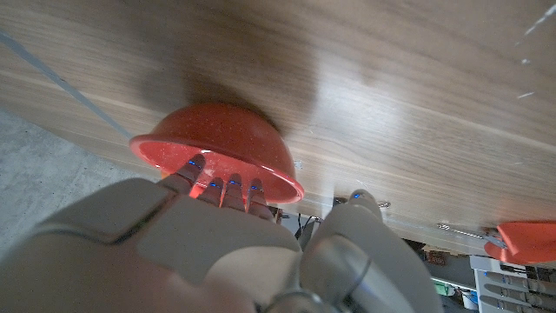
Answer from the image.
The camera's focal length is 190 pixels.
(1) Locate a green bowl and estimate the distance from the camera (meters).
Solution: no green bowl in this image
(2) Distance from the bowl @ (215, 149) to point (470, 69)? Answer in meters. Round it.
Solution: 0.14 m
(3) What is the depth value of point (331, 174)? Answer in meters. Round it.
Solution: 0.27 m
